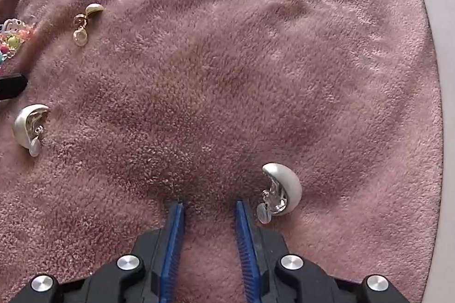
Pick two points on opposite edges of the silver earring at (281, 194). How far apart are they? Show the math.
Real size ~ 1.7 cm
Edges: (262, 192), (301, 197)
Apparent size = sqrt((301 - 262)**2 + (197 - 192)**2) = 39 px
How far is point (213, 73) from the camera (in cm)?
13.4
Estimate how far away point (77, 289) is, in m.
0.067
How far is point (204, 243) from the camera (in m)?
0.113
